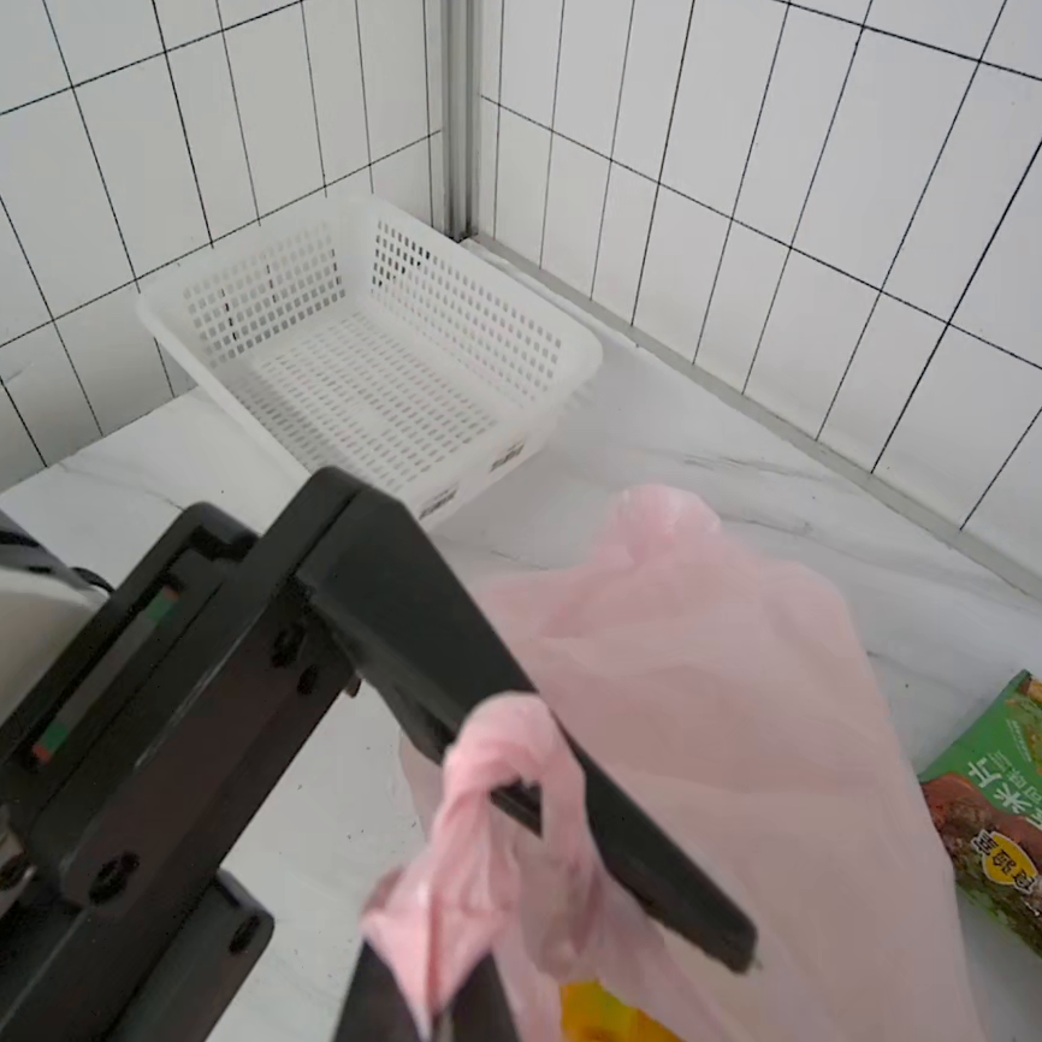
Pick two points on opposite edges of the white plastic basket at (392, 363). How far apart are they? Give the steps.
Actual span ≈ 24.7 cm
Edge pixels: (275, 455), (441, 235)
Span in pixels = √((441 − 275)² + (455 − 235)²) = 276 px
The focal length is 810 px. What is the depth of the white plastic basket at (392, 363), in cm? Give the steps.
Depth = focal length × actual span / span in pixels = 810 × 24.7 / 276 = 72.5 cm
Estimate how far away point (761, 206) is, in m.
0.675
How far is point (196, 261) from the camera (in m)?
0.725
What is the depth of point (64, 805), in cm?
11.4
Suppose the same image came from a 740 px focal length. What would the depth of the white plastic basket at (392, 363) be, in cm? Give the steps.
Depth = focal length × actual span / span in pixels = 740 × 24.7 / 276 = 66.2 cm
